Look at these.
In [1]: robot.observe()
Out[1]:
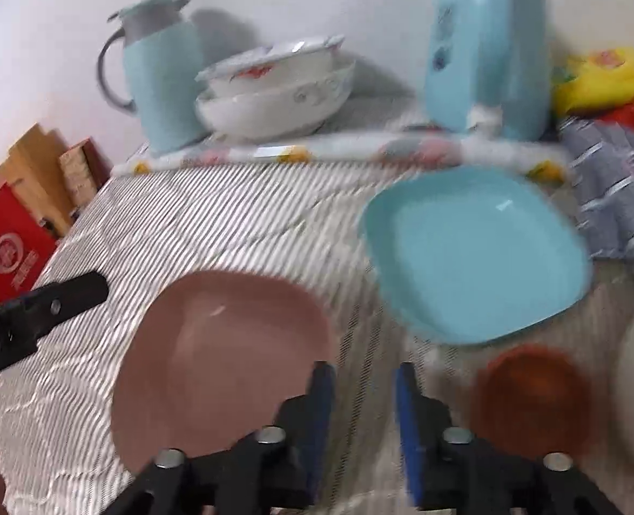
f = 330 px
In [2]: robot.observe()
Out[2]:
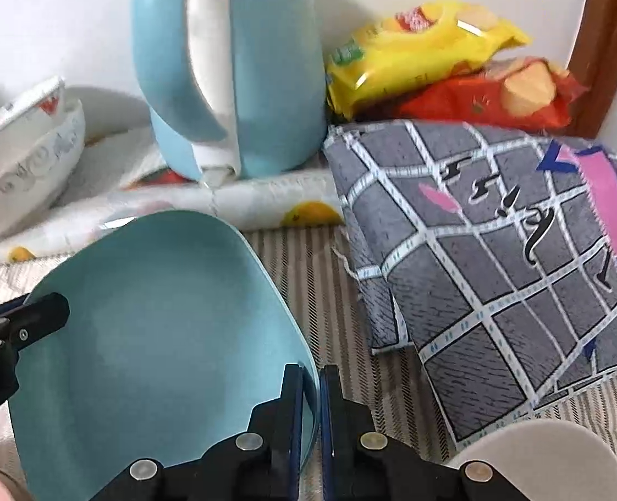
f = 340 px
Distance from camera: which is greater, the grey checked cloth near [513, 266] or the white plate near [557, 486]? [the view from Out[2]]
The grey checked cloth.
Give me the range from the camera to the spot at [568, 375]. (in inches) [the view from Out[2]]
6.0 inches from the camera.
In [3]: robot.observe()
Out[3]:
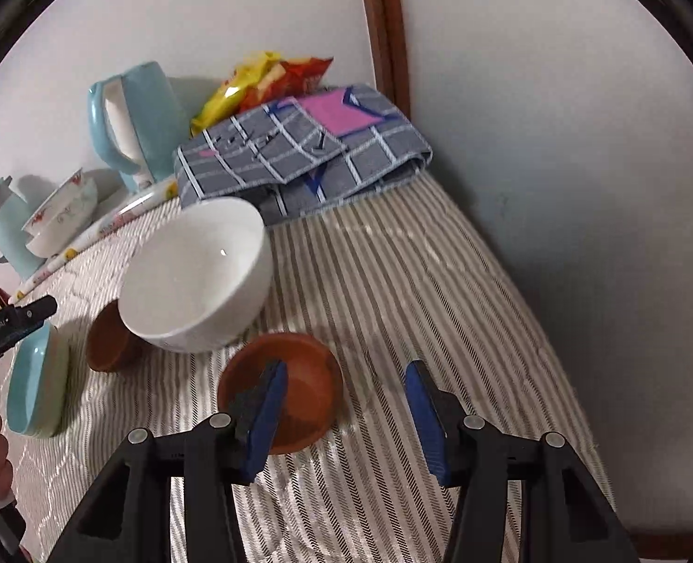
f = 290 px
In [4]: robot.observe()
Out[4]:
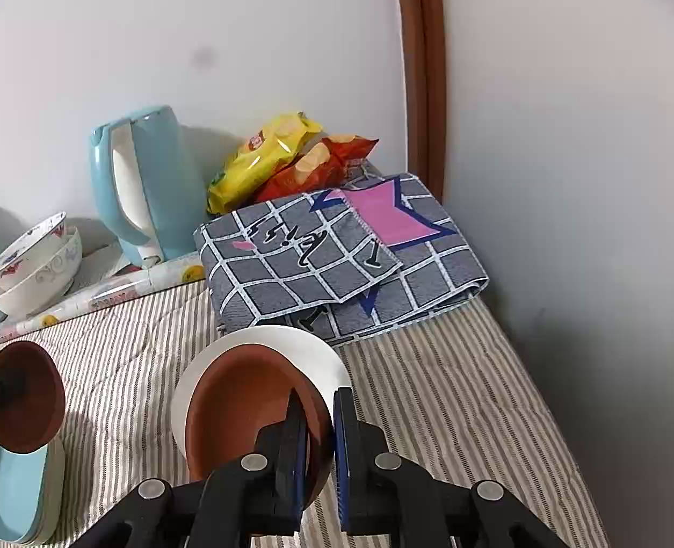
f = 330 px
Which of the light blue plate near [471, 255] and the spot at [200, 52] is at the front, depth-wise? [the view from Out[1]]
It looks like the light blue plate near [471, 255] is nearer.
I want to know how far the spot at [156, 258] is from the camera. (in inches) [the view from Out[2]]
Somewhere near 6.1 inches.
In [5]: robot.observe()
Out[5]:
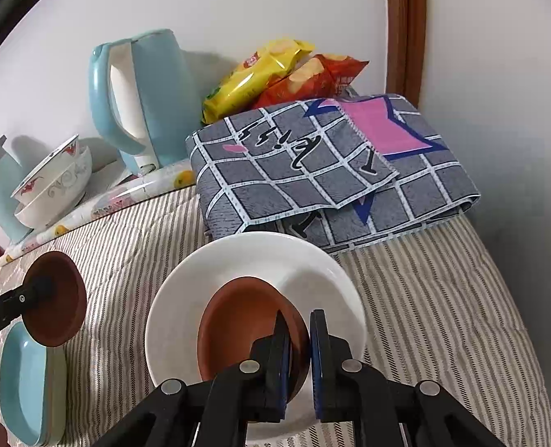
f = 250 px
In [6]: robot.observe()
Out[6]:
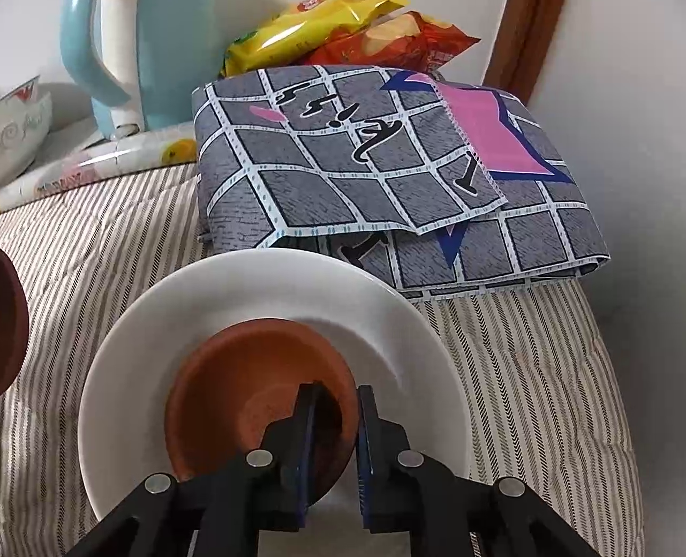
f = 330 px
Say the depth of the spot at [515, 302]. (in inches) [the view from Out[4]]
The camera is 17.2 inches from the spot at [515, 302].
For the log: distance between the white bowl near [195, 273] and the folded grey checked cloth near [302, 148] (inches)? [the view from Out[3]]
~6.7 inches
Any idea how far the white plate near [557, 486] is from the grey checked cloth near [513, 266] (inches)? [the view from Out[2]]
I'd say 4.6 inches.
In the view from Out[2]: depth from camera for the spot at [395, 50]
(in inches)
Roughly 9.2 inches from the viewpoint.
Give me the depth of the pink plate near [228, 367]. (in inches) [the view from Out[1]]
Its depth is about 7.7 inches.
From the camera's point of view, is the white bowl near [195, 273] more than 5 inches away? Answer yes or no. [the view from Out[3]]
Yes
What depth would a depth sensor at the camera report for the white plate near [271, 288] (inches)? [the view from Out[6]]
That's 4.6 inches.
